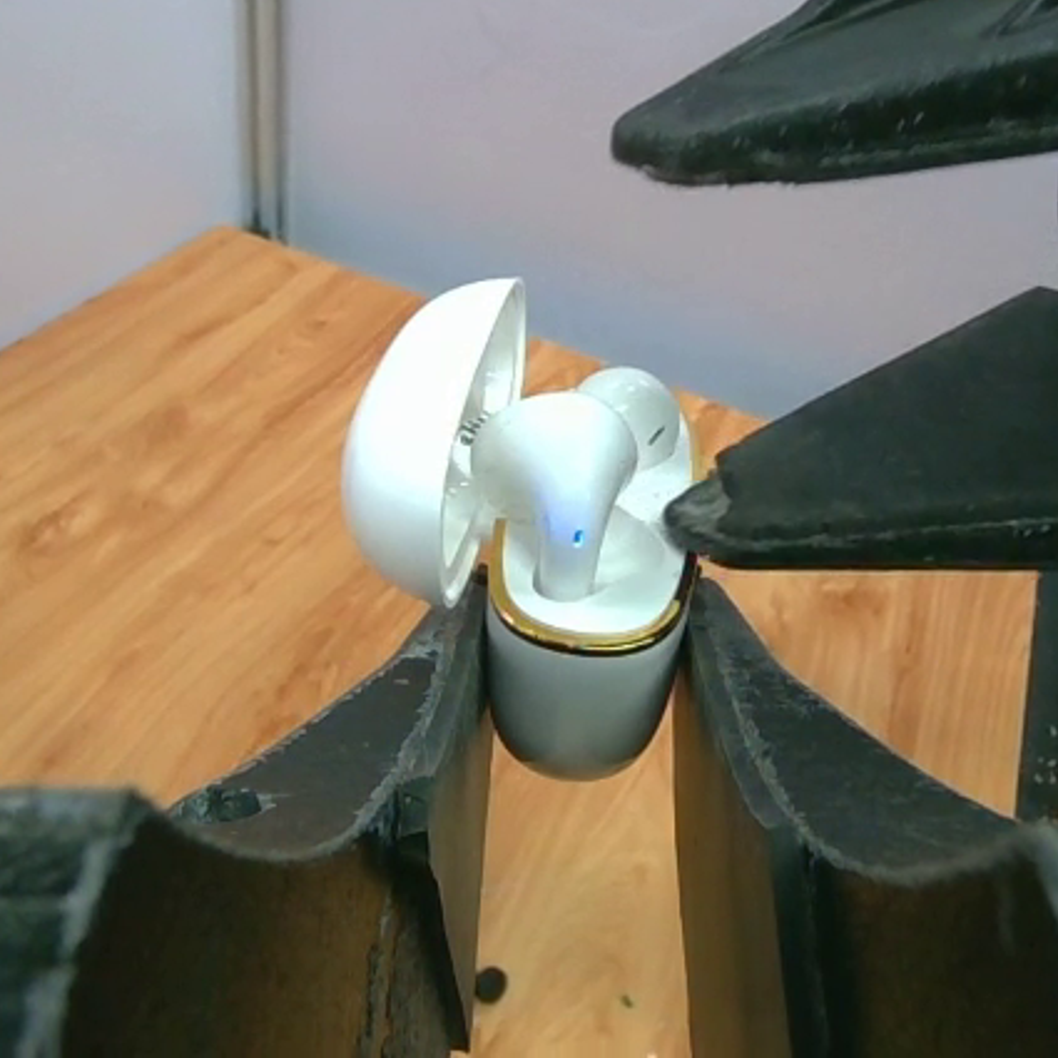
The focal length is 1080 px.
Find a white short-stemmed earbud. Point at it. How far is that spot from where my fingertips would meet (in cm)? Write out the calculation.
Where the fingertips would meet: pixel (589, 596), depth ≈ 14.9 cm
White short-stemmed earbud: pixel (553, 449), depth ≈ 11.1 cm
Forward = object depth - fingertip depth = 11.1 - 14.9 = -3.8 cm
Right of the fingertips ≈ -0.3 cm
Down from the fingertips ≈ -2.0 cm
Total distance = √(forward² + right² + down²) = √((-3.8)² + (-0.3)² + (-2.0)²) = 4.3 cm
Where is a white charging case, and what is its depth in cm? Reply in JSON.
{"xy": [583, 653], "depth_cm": 11.0}
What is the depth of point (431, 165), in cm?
87.9
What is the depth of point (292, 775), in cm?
8.2
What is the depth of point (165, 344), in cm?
77.0
